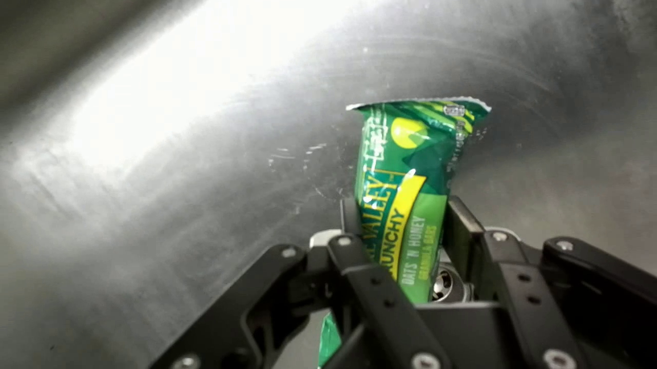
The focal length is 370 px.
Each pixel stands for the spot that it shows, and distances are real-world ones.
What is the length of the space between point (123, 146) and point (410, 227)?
0.173 metres

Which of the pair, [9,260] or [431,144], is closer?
[431,144]

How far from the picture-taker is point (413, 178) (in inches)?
5.86

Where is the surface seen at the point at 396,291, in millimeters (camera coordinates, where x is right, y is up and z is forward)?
(16, -27, 91)

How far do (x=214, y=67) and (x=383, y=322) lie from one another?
17.3 centimetres

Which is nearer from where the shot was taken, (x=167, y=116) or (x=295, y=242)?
(x=167, y=116)

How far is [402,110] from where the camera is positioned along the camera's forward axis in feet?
0.486

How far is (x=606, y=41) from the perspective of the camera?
19.2 cm

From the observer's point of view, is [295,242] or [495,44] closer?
[495,44]

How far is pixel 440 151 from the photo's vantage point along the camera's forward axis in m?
0.147

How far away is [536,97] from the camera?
0.203 metres

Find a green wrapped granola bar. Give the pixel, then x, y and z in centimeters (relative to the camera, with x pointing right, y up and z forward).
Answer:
[405,153], at (2.9, 1.1, 14.8)

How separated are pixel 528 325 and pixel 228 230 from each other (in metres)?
0.190

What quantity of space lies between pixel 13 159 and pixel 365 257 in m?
0.223

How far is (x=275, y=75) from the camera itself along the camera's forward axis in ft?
0.675

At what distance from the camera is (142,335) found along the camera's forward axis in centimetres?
25.3

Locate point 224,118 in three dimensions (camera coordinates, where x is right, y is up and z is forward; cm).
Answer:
(-6.1, 3.5, 21.4)

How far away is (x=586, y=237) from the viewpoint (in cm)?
22.5
